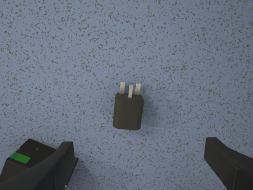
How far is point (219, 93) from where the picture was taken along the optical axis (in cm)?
24.0

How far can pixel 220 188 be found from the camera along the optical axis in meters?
0.285

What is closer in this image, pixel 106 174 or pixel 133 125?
pixel 133 125

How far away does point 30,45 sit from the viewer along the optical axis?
21.7cm

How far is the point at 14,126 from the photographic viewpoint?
247mm

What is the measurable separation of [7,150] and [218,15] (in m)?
0.372

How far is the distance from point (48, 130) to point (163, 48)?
0.212 m

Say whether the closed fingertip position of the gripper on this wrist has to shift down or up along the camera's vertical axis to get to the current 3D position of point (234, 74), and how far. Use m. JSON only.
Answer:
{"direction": "up", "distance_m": 0.067}

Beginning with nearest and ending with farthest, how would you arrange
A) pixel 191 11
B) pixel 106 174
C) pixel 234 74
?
pixel 191 11 < pixel 234 74 < pixel 106 174

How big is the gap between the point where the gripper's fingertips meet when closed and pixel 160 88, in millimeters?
141

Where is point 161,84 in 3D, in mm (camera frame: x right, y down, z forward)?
(52, -16, 235)

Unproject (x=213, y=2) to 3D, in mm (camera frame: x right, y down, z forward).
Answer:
(113, -120, 208)

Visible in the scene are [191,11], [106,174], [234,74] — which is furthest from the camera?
[106,174]

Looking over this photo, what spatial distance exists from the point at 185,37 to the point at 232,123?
156 mm

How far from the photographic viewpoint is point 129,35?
8.53 inches

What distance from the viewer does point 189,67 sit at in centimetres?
22.9

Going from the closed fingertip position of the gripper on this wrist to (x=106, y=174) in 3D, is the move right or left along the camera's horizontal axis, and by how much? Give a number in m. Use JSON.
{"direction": "left", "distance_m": 0.042}

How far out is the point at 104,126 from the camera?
250 millimetres

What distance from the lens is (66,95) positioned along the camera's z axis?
0.236 m

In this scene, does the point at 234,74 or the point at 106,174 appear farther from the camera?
the point at 106,174

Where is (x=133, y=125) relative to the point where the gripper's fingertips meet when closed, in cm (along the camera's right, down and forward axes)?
(0.0, 0.3, 10.2)

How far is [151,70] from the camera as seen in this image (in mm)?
229

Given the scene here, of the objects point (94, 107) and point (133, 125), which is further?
point (94, 107)

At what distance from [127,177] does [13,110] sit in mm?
211

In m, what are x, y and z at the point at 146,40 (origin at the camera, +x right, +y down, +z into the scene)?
(0.027, -0.074, 0.219)

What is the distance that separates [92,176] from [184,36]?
26.4cm

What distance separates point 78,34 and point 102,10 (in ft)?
0.142
